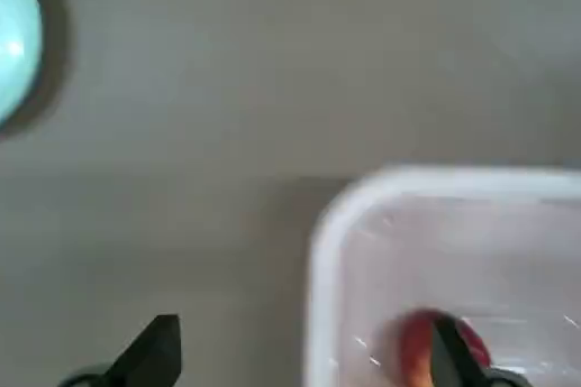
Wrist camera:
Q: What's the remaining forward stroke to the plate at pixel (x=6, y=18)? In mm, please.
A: Roughly 233mm
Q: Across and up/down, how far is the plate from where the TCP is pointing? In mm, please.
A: Left by 275mm and up by 163mm
